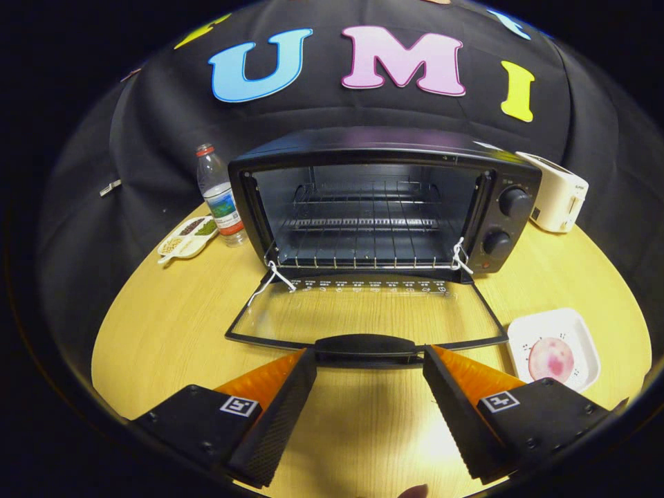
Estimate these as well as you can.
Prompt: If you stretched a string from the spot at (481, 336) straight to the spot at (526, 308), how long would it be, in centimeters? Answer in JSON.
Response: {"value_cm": 10.3}

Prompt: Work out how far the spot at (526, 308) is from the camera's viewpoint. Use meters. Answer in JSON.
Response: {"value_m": 0.214}

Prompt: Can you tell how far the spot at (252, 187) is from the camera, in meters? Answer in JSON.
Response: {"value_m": 0.223}

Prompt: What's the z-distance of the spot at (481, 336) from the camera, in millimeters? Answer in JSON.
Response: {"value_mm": 201}

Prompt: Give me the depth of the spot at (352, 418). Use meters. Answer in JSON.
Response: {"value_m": 0.150}

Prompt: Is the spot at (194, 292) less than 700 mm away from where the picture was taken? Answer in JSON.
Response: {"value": true}

